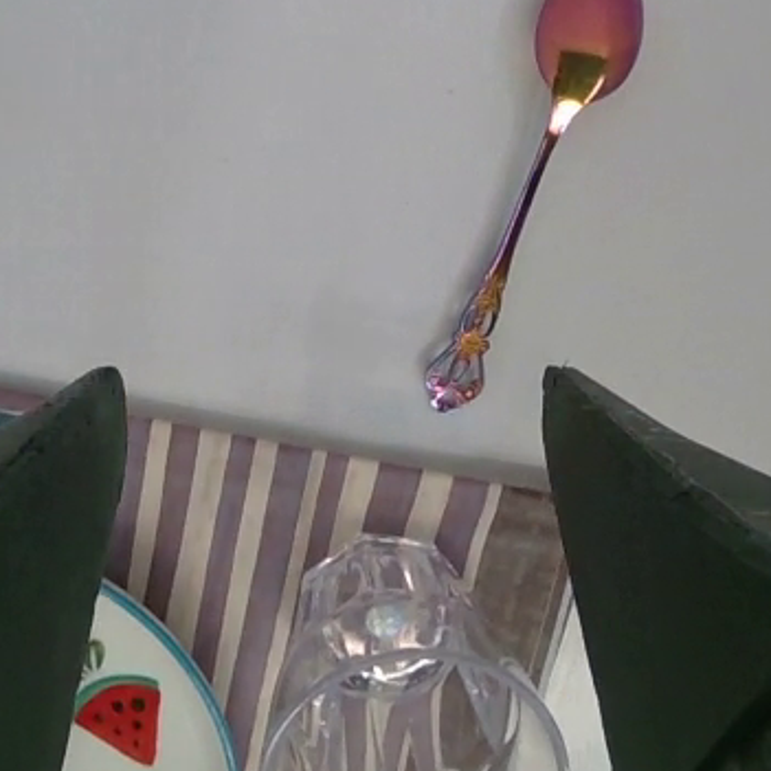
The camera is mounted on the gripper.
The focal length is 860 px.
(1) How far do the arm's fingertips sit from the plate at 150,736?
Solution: approx. 225 millimeters
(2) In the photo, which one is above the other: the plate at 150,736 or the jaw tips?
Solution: the jaw tips
